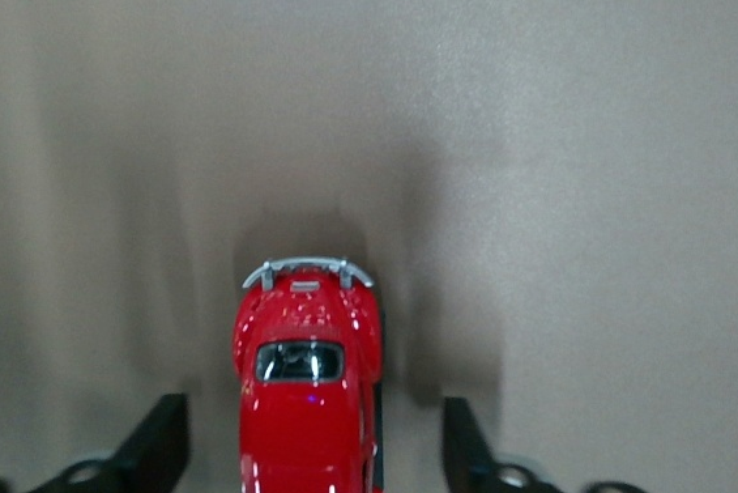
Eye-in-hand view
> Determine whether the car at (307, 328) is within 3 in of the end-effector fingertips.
Yes
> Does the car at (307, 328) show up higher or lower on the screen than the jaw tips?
Higher
